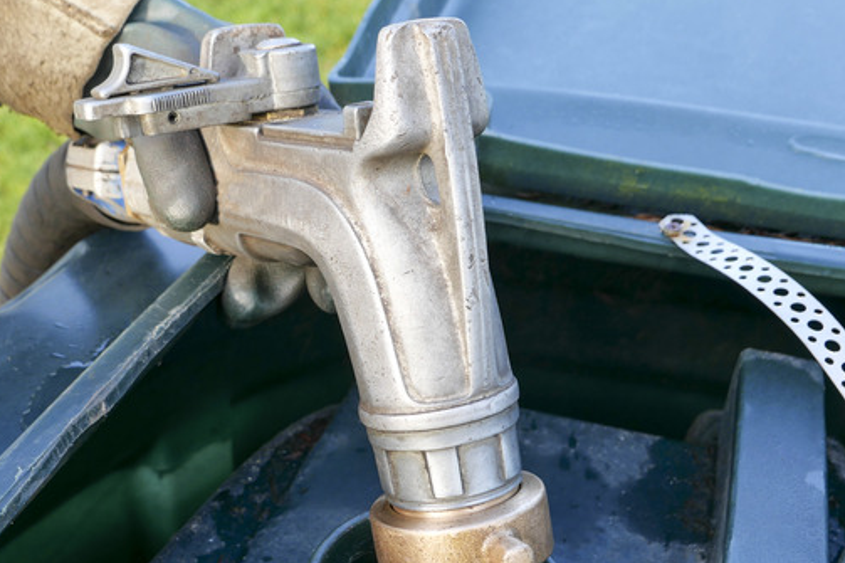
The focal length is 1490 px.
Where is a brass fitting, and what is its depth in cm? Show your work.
Location: (464, 541)
Endpoints: (377, 555), (551, 528)
Size in the image = √((551 - 377)² + (555 - 528)²) = 176 px
Physical size ≈ 7.0 cm
Depth = focal length · physical size / size in the image = 1490 · 7.0 / 176 = 59.3 cm
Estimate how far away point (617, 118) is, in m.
0.821
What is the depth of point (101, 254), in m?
0.857
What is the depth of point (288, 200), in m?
0.641
